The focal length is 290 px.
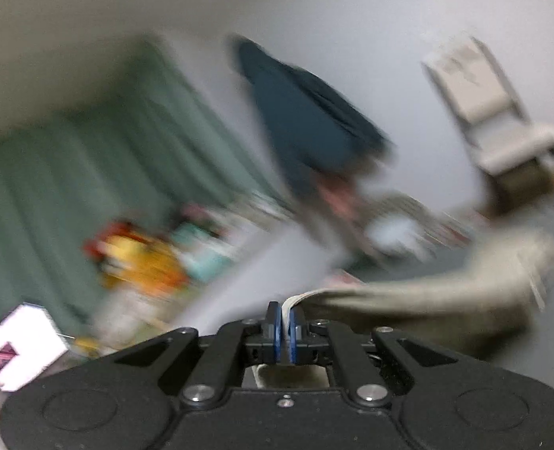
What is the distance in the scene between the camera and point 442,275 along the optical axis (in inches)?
20.18

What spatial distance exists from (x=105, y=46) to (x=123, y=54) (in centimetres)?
18.9

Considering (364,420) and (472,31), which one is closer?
(364,420)

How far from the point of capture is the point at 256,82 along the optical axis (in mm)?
1464

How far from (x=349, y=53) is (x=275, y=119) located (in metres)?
0.618

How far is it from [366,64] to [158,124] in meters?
1.314

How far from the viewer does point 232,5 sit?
162.8 centimetres

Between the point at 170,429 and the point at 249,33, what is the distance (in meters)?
2.086

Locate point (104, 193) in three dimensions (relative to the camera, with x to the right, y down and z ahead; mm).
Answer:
(-1056, -200, 1599)

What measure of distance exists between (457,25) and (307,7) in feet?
2.853

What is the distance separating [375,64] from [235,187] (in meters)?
1.046

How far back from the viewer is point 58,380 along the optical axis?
0.050 m

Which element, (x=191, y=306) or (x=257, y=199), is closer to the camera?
(x=191, y=306)

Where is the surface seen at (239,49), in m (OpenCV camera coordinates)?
(-0.229, -1.058, 1.556)

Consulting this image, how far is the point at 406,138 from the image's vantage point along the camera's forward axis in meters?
1.500

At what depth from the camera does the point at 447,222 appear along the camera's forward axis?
4.982 feet

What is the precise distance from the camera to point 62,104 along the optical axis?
1436 mm

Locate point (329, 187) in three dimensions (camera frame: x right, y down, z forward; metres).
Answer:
(0.273, -0.197, 1.534)

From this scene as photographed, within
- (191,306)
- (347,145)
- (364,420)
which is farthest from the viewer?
(347,145)

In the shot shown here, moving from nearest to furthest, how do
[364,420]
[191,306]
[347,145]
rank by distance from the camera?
1. [364,420]
2. [191,306]
3. [347,145]

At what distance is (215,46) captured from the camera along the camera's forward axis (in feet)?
5.972

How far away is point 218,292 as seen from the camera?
1.135 meters
